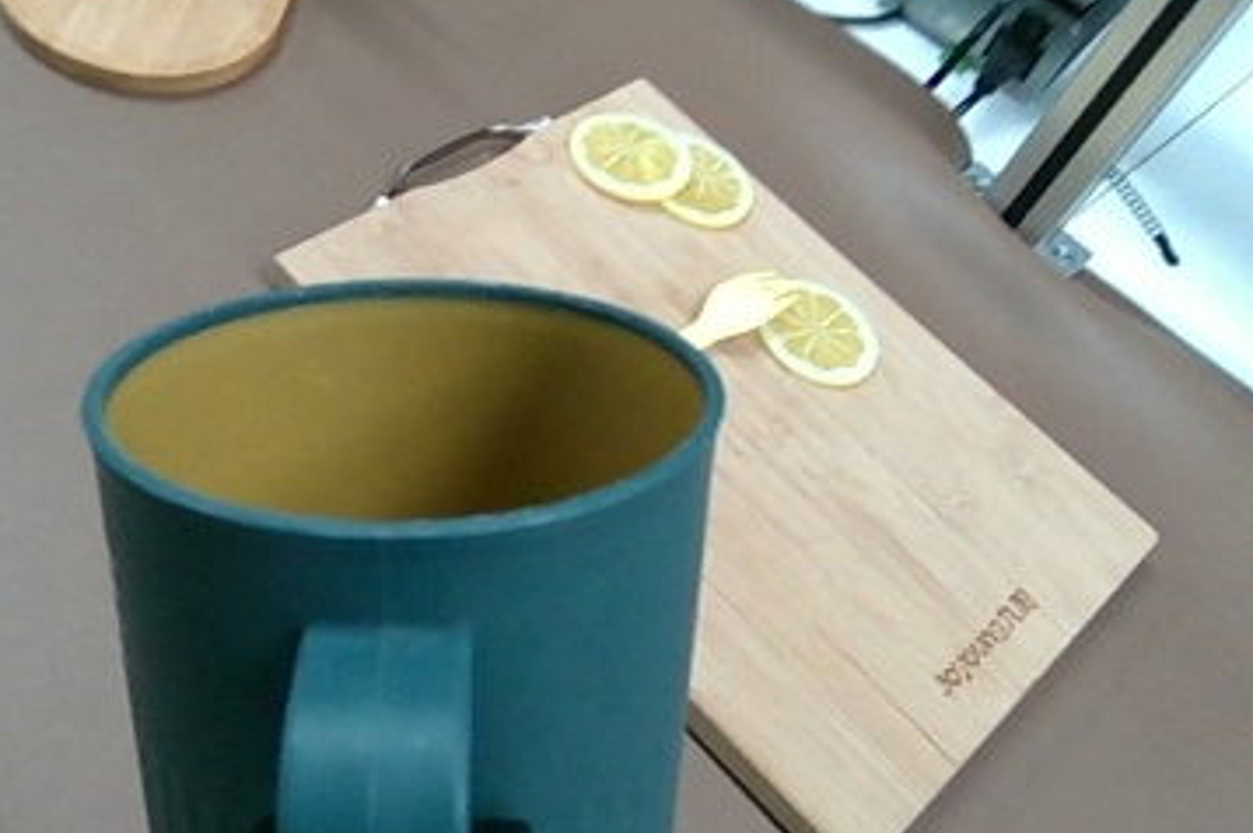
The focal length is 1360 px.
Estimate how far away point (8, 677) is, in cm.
45.0
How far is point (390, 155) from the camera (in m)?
0.638
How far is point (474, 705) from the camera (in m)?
0.141
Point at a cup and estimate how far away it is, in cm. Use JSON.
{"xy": [337, 642], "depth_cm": 13.2}
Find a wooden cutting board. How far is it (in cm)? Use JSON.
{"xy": [911, 547], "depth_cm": 55.8}
